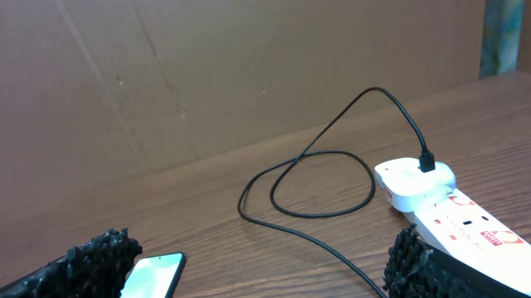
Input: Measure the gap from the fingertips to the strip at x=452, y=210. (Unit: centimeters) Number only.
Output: 27
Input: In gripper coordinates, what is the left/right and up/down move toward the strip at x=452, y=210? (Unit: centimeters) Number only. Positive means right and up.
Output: 19, -10
